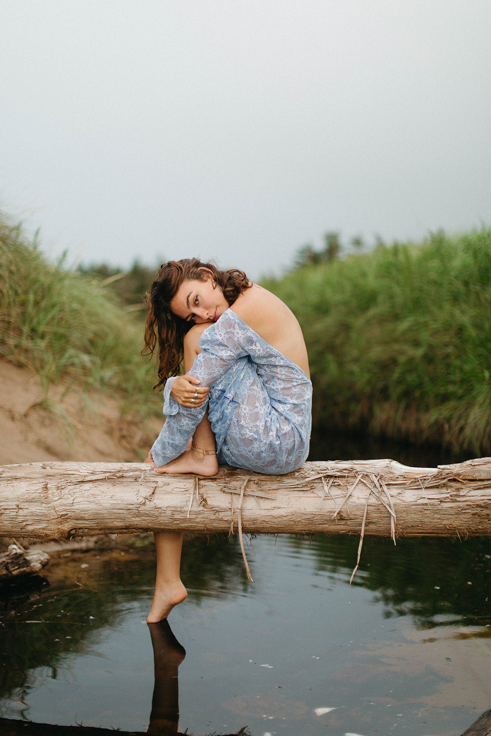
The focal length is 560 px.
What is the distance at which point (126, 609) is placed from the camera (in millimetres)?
2512

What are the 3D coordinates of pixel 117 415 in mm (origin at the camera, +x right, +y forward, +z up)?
(-1075, 4691, -396)

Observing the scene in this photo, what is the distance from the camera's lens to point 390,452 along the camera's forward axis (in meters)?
5.72

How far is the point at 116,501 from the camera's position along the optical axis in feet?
6.86

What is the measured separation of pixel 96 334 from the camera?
17.3ft

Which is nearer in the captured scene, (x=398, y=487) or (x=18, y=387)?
(x=398, y=487)

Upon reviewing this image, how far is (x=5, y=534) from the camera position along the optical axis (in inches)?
83.9

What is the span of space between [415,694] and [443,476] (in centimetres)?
75

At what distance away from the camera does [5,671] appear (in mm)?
2035

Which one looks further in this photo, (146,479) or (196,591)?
(196,591)

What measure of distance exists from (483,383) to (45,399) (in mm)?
3902

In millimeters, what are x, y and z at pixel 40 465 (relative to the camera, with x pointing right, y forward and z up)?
(-814, 2221, -389)

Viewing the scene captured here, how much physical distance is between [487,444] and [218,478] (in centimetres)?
382

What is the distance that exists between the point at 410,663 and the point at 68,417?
8.80 ft

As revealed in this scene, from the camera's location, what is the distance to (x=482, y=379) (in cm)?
531

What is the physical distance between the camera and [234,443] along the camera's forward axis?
82.0 inches

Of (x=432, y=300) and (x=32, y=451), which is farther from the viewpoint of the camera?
(x=432, y=300)

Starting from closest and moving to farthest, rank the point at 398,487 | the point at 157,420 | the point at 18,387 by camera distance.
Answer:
the point at 398,487 < the point at 18,387 < the point at 157,420

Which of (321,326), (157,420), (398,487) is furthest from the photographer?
(321,326)

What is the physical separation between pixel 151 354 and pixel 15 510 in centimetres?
83

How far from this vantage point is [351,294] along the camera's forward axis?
754cm

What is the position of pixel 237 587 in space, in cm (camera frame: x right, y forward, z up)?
(-4, 280, -110)

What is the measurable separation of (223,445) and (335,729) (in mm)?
1000
